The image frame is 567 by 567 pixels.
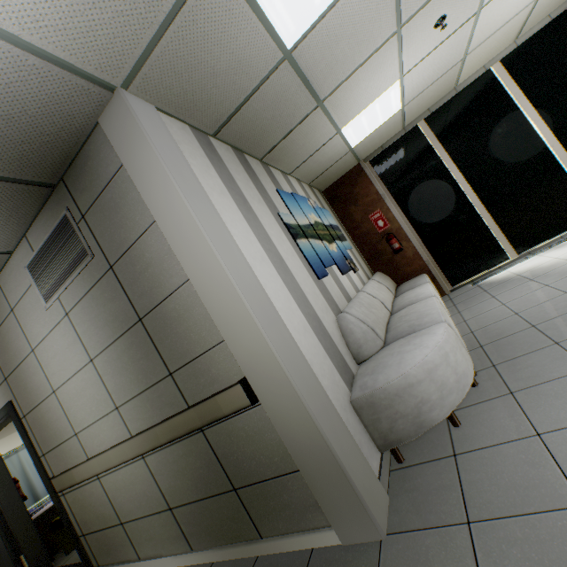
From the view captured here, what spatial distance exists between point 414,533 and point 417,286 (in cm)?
381

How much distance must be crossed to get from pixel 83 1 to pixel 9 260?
256cm

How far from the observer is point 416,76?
404 cm

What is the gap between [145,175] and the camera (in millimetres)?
1940

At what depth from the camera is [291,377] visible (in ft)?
5.70

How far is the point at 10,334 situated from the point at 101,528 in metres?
2.27

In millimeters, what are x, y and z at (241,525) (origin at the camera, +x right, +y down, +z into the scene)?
(-317, 1823, 2133)

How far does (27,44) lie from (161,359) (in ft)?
6.58

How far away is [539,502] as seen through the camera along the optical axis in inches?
54.1

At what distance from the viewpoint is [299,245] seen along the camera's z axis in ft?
10.5

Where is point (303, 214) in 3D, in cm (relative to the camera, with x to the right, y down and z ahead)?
(28, -98, 403)

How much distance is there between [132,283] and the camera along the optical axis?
220 cm

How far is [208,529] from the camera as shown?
2287 mm

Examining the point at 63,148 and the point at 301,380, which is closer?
the point at 301,380

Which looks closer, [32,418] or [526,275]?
[32,418]

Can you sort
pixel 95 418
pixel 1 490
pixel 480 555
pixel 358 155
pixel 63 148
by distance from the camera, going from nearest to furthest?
pixel 480 555 < pixel 63 148 < pixel 95 418 < pixel 1 490 < pixel 358 155

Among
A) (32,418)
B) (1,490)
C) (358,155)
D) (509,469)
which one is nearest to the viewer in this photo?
(509,469)

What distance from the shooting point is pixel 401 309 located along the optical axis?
12.7 ft

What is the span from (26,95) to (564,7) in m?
7.38

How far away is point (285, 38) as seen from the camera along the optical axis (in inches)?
89.9

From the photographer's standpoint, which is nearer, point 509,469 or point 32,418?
point 509,469

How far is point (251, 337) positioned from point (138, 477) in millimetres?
1933

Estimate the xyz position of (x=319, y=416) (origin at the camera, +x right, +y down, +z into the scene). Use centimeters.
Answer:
(22, 83, 175)
